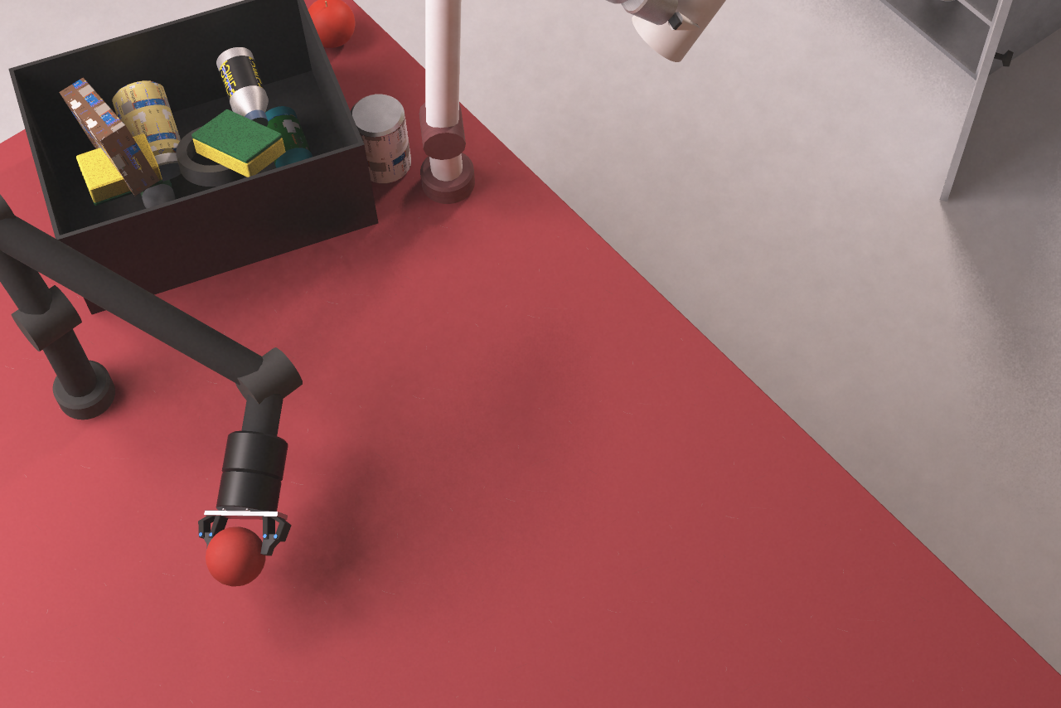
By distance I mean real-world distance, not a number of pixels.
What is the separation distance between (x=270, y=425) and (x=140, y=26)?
1.624m

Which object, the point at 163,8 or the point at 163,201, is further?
the point at 163,8

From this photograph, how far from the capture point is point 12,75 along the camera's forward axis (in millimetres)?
2126

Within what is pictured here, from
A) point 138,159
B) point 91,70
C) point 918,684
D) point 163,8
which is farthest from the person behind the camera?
point 163,8

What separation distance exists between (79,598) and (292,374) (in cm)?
37.2

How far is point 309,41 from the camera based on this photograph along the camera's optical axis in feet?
7.336

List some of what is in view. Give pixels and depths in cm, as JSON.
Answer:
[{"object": "jar", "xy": [151, 121], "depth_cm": 213.5}, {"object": "bottle", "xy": [243, 84], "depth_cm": 214.0}]

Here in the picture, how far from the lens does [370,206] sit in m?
2.158

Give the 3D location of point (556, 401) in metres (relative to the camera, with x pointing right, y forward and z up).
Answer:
(0.033, 2.043, -0.061)

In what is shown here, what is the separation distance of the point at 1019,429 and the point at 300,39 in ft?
4.444

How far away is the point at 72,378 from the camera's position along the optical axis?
198.5cm

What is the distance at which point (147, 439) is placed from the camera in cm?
202.9

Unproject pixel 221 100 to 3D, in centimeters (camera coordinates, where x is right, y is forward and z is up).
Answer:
(-44.4, 231.2, 36.4)

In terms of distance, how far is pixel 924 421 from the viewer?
8.931ft

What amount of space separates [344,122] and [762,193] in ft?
3.541

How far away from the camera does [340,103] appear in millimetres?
2112

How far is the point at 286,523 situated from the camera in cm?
182.4

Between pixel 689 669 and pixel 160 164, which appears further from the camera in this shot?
pixel 160 164
